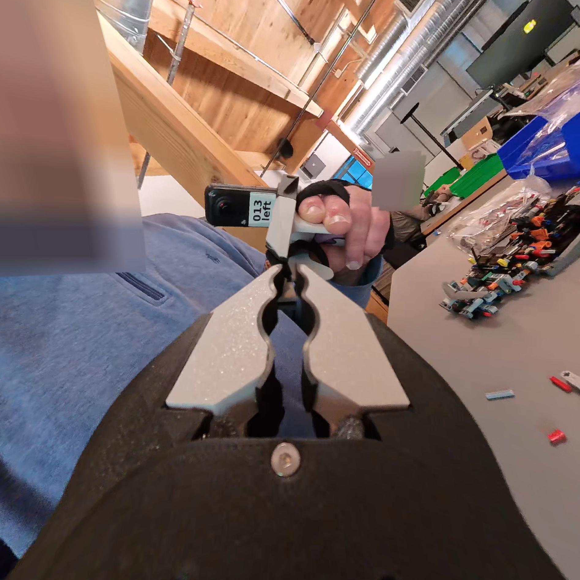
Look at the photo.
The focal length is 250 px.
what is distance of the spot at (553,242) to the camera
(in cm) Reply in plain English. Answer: It's about 33.1 cm away.
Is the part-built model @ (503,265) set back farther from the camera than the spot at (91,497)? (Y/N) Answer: Y.
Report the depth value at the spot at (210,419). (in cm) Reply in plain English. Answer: Depth: 6.1 cm.
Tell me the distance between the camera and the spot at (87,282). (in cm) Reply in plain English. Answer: 25.3 cm or so.
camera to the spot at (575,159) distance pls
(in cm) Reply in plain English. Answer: About 37.9 cm.
